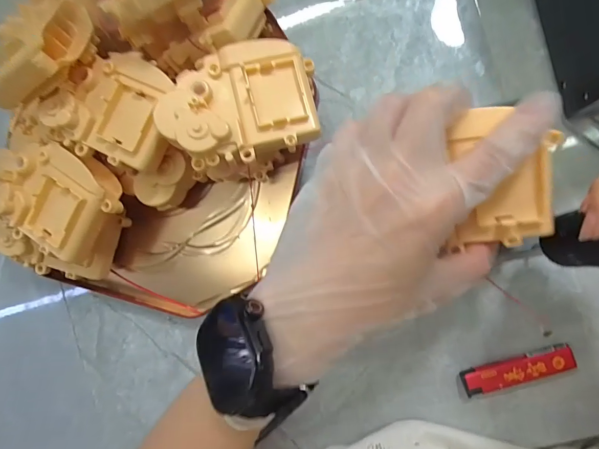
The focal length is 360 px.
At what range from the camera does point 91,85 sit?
27.2 cm

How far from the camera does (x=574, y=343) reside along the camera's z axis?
0.246 metres

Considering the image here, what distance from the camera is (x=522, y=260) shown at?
10.01 inches

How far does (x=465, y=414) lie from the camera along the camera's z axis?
0.265 m

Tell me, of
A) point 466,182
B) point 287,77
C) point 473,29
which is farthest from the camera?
point 473,29

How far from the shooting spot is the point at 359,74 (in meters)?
0.285

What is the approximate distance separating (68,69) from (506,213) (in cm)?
28.8

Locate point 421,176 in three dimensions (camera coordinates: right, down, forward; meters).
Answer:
(0.053, -0.021, 0.152)

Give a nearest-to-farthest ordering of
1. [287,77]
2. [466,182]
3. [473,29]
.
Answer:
[466,182] < [287,77] < [473,29]

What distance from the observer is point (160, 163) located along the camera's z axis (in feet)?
0.894

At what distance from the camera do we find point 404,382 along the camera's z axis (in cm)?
27.7

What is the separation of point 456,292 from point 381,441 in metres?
0.152

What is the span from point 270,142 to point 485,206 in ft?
0.435

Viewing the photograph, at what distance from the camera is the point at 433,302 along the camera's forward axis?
175mm

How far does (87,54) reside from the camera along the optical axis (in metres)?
0.267

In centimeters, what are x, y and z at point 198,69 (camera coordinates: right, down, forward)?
(-6.5, -10.3, 24.9)

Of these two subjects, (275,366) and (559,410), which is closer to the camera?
(275,366)

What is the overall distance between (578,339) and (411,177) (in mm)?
208

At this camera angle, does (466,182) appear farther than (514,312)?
No

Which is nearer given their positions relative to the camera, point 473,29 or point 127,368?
point 473,29

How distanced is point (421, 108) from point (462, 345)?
0.634 feet

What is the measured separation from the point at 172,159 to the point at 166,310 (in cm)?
13.4

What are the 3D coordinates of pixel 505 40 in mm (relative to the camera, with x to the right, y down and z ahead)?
(155, -139, 260)
